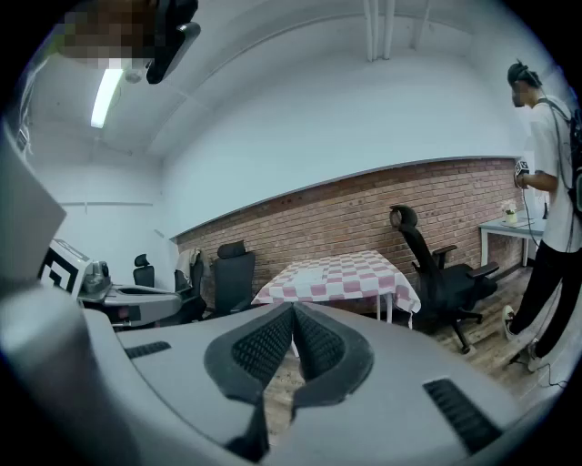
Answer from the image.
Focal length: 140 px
The spot at (349, 324) vs the spot at (251, 197): is the first one nearer the camera? True or false? -> True
Could you estimate how far the spot at (226, 163) is from the camera? Tell me briefly. -> About 56.7 inches.
Which is nearest the camera out of the spot at (396, 136) and the spot at (410, 292)? Tell me briefly. -> The spot at (410, 292) is nearer.
What's the camera's distance to the spot at (404, 271)? Tell me briefly. -> Its depth is about 41.4 inches.
Q: distance between the spot at (251, 197) and the spot at (404, 271)? Tell me briefly. -> Somewhere around 65.4 inches.
From the spot at (226, 163), how far is the spot at (349, 324)? Tell me briefly. -> It's about 72.0 inches.
Where along the depth axis is the spot at (299, 203), counting from the camera? Tell me briefly. -> The depth is 52.6 inches.
